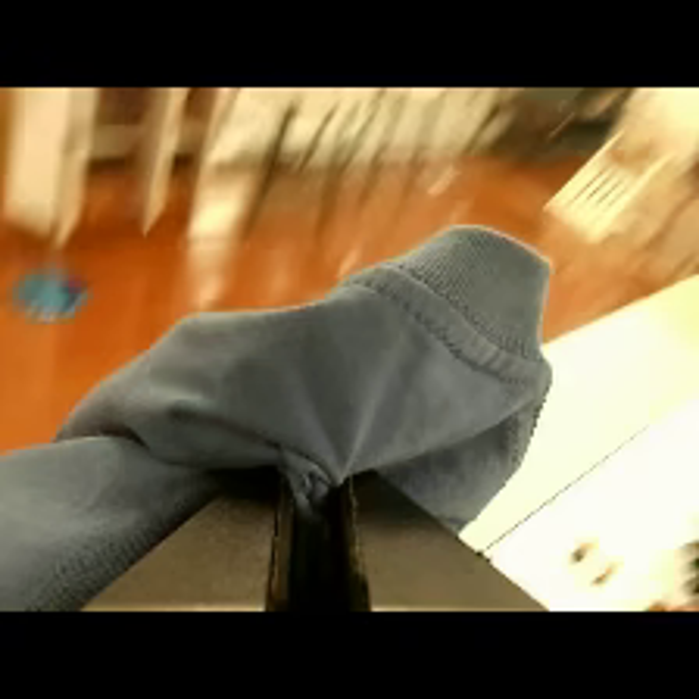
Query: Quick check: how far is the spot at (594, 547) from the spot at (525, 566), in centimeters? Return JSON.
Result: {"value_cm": 13.3}
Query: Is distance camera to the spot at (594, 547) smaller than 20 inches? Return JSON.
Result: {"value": false}
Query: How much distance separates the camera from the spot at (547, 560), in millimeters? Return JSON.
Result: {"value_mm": 993}
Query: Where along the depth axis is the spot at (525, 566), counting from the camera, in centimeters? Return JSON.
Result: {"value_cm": 96.9}
